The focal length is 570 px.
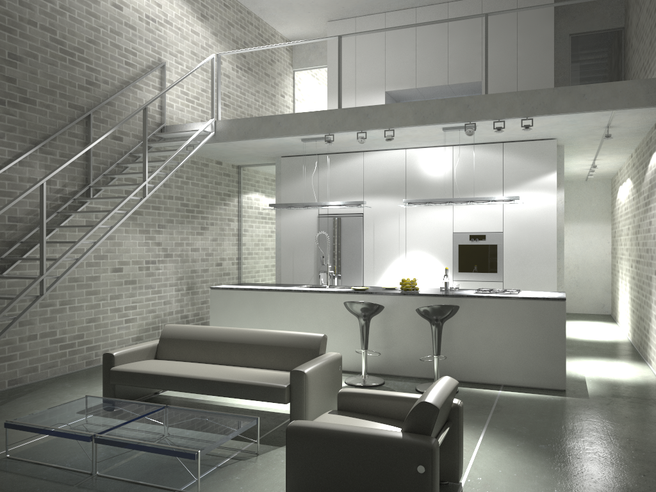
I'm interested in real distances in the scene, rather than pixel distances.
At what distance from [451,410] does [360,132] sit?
4447 mm

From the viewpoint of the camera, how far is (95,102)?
23.6 ft

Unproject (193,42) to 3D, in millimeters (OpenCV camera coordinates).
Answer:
(-2154, -3265, 9119)

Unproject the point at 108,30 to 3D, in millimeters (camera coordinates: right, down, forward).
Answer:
(-2855, -2805, 7392)

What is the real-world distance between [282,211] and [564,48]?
602 centimetres

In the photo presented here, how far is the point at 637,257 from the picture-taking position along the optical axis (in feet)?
27.6

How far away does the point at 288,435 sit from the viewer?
3131 millimetres

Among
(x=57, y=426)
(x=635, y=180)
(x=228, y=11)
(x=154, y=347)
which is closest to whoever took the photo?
(x=57, y=426)

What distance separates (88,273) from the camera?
7.08 metres

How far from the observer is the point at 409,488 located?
2.87 metres

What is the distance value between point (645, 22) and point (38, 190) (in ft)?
26.1

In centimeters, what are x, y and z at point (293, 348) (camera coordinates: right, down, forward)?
(-32, 94, 525)

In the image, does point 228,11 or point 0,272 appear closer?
point 0,272

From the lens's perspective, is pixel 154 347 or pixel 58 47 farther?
pixel 58 47

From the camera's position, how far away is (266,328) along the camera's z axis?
7.28m

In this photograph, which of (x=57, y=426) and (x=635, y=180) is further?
(x=635, y=180)

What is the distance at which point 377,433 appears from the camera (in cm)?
298

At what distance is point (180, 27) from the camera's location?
8.80m

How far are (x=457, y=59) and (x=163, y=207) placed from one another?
19.4 ft

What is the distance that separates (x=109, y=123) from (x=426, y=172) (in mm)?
4457

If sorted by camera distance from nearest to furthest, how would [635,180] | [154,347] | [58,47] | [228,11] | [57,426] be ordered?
[57,426] < [154,347] < [58,47] < [635,180] < [228,11]

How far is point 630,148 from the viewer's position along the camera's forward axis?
8572 millimetres

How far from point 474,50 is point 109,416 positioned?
879 cm
